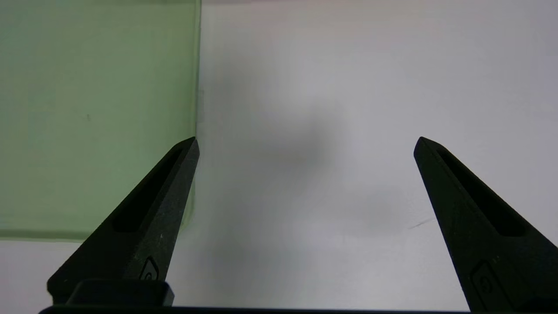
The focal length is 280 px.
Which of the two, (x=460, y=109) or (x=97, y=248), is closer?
(x=97, y=248)

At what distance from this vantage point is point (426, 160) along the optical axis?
107 millimetres

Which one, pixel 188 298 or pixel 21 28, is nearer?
pixel 188 298

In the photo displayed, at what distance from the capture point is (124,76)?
0.889 ft

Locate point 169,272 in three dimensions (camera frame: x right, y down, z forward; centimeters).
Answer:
(-10.1, 10.2, 25.4)

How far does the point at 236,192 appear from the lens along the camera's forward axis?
25.5 cm

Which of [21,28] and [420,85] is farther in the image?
[21,28]

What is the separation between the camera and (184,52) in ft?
0.884

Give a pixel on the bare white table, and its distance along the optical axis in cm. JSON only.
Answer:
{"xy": [327, 87], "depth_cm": 25.8}

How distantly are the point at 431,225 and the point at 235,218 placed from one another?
0.170 metres

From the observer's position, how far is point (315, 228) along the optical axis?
24.7cm

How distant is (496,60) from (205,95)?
265mm

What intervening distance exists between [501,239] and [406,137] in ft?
0.629

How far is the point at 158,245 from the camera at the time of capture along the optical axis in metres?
0.079

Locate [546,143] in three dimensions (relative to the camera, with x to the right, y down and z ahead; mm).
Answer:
(227, -13, 240)

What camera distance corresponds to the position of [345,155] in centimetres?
25.1

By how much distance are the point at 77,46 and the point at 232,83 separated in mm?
161

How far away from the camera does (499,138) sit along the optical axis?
9.57 inches
